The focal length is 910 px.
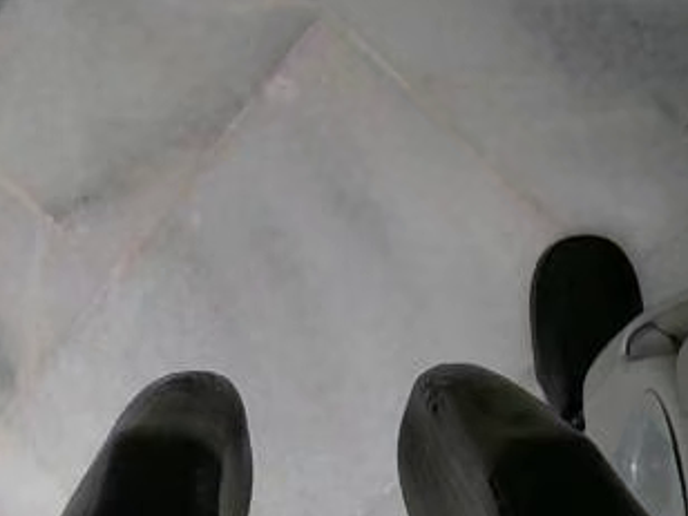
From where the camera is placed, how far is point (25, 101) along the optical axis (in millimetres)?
688

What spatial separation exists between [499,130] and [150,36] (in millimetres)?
258

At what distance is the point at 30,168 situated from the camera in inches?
27.08

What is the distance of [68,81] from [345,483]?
0.362 metres

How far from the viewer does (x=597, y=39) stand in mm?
635

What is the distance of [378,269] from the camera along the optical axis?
653mm

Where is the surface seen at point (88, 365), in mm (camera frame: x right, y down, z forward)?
(-196, 82, 683)

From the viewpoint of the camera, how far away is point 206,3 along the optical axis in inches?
26.26

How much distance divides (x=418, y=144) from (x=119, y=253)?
233mm

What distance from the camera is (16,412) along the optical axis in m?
0.694

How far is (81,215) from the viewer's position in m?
0.683

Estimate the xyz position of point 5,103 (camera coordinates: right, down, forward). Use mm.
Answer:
(-258, -117, 690)

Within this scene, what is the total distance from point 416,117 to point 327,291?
0.135 m

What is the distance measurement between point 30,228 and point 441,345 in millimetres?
322

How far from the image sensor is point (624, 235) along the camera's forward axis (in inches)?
24.95

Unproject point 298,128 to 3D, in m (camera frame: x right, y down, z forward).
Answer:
(-0.033, -0.090, 0.659)

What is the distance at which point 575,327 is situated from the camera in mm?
620

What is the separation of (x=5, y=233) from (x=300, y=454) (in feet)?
0.930
